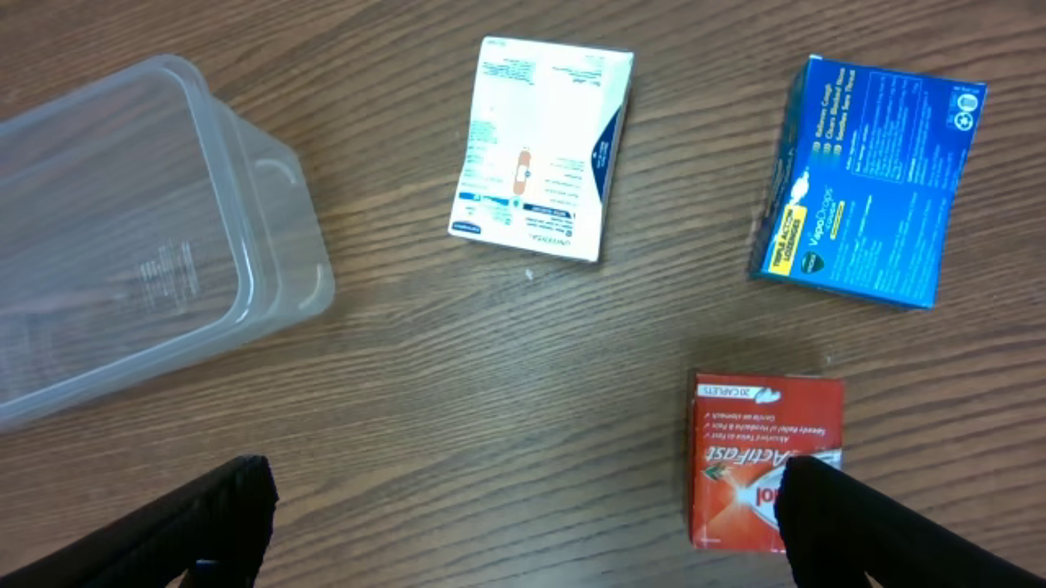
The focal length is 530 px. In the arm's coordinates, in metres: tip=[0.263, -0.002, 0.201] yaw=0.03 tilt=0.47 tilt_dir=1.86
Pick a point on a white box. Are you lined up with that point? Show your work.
White box: pixel (549, 97)
Going straight down, the gripper lands at: (568, 360)
Offset right in the picture ≈ -0.008 m
Offset up in the picture ≈ 0.141 m
Picture right, in the arm's axes = (cos(yaw), sin(yaw)) = (cos(0.03), sin(0.03)) = (1.000, 0.030)
Picture up, in the arm's axes = (-sin(yaw), cos(yaw)) = (-0.030, 1.000)
Move = offset right × picture right + offset up × picture up = -0.008 × (1.000, 0.030) + 0.141 × (-0.030, 1.000) = (-0.012, 0.141) m
Target = tip + move = (0.263, -0.002) + (-0.012, 0.141) = (0.251, 0.139) m
Distance to move = √((-0.012)² + 0.141²) = 0.142 m
Lined up (within 0.02 m)? 0.142 ≥ 0.02, so no
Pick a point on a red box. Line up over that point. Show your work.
Red box: pixel (768, 418)
Going straight down, the gripper lands at: (568, 360)
Offset right in the picture ≈ 0.100 m
Offset up in the picture ≈ -0.024 m
Picture right, in the arm's axes = (cos(yaw), sin(yaw)) = (cos(0.03), sin(0.03)) = (1.000, 0.030)
Picture up, in the arm's axes = (-sin(yaw), cos(yaw)) = (-0.030, 1.000)
Move = offset right × picture right + offset up × picture up = 0.100 × (1.000, 0.030) + (-0.024) × (-0.030, 1.000) = (0.101, -0.021) m
Target = tip + move = (0.263, -0.002) + (0.101, -0.021) = (0.364, -0.023) m
Distance to move = √(0.101² + (-0.021)²) = 0.103 m
Already lined up (within 0.02 m)? 0.103 ≥ 0.02, so no
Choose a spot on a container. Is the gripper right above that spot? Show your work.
Container: pixel (165, 263)
Going straight down, the gripper lands at: (568, 360)
Offset right in the picture ≈ -0.267 m
Offset up in the picture ≈ 0.058 m
Picture right, in the arm's axes = (cos(yaw), sin(yaw)) = (cos(0.03), sin(0.03)) = (1.000, 0.030)
Picture up, in the arm's axes = (-sin(yaw), cos(yaw)) = (-0.030, 1.000)
Move = offset right × picture right + offset up × picture up = -0.267 × (1.000, 0.030) + 0.058 × (-0.030, 1.000) = (-0.269, 0.050) m
Target = tip + move = (0.263, -0.002) + (-0.269, 0.050) = (-0.006, 0.048) m
Distance to move = √((-0.269)² + 0.050²) = 0.274 m
Lined up (within 0.02 m)? 0.274 ≥ 0.02, so no
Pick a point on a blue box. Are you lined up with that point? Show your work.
Blue box: pixel (880, 123)
Going straight down, the gripper lands at: (568, 360)
Offset right in the picture ≈ 0.154 m
Offset up in the picture ≈ 0.122 m
Picture right, in the arm's axes = (cos(yaw), sin(yaw)) = (cos(0.03), sin(0.03)) = (1.000, 0.030)
Picture up, in the arm's axes = (-sin(yaw), cos(yaw)) = (-0.030, 1.000)
Move = offset right × picture right + offset up × picture up = 0.154 × (1.000, 0.030) + 0.122 × (-0.030, 1.000) = (0.150, 0.127) m
Target = tip + move = (0.263, -0.002) + (0.150, 0.127) = (0.413, 0.125) m
Distance to move = √(0.150² + 0.127²) = 0.197 m
Lined up (within 0.02 m)? 0.197 ≥ 0.02, so no
